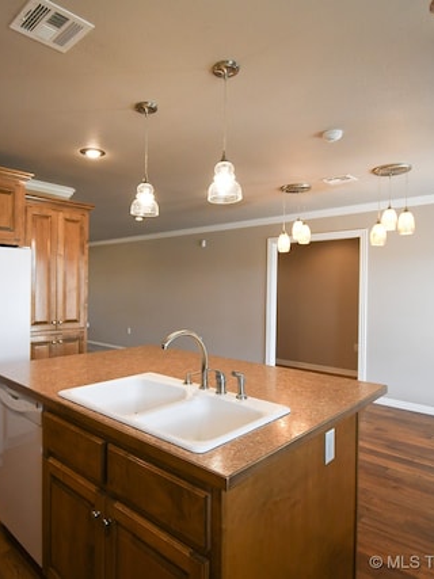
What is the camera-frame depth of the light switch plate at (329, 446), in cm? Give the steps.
Opposite edges: (329, 429), (329, 464)
Actual span across the view ≈ 13.6 cm
Apparent span = 464 − 429 = 35 px
Focal length ≈ 390 px
Depth = focal length × actual span / apparent span = 390 × 13.6 / 35 = 151.5 cm
